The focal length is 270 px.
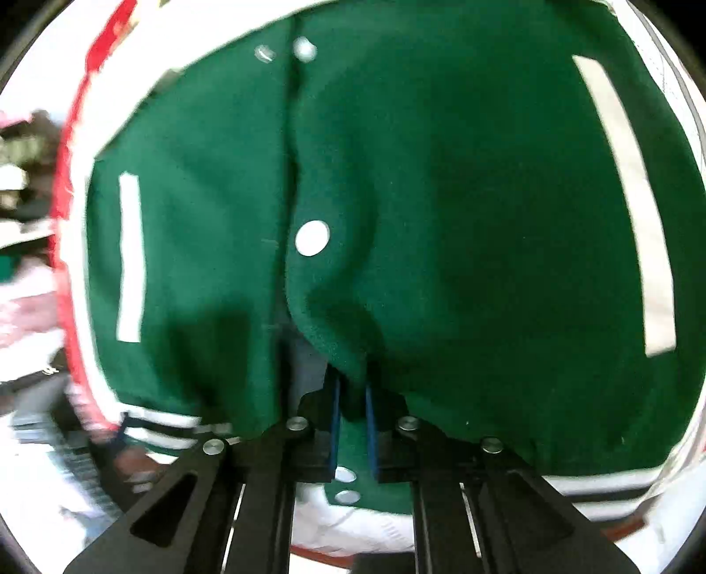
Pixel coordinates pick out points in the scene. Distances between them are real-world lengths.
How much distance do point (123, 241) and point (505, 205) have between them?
216 mm

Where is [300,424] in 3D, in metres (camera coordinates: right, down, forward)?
(-0.016, 0.042, 0.081)

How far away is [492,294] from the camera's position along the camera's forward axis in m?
0.110

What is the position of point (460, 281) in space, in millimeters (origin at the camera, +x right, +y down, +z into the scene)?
(49, -7, 113)

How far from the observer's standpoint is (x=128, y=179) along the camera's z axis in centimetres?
12.7

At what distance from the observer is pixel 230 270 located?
13.3 centimetres

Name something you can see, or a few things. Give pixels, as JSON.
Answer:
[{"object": "jacket", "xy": [441, 220]}]

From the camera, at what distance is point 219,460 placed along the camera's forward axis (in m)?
0.062

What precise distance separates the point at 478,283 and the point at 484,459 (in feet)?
0.244

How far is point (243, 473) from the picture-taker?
65 mm

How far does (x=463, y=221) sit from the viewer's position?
0.358 ft

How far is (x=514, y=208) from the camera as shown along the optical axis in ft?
0.335

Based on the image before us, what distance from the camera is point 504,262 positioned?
107 mm

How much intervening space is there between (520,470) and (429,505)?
31 mm
